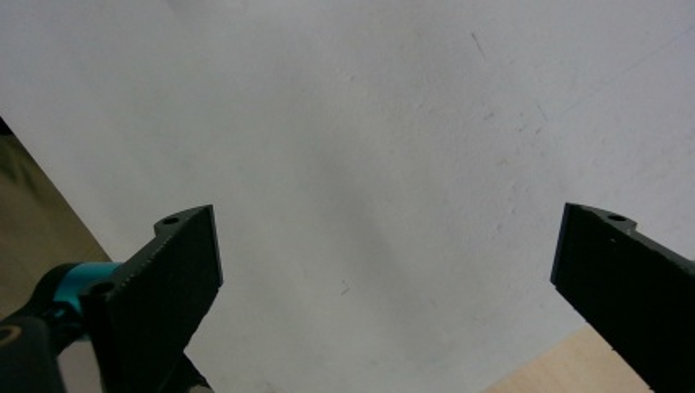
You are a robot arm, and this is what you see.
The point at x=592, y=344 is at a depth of 22 centimetres.
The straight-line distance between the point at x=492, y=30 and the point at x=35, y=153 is 26 centimetres.
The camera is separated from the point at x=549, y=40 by 20 centimetres.
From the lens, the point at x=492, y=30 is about 20 centimetres away.
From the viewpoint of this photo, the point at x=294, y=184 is 20 centimetres away.
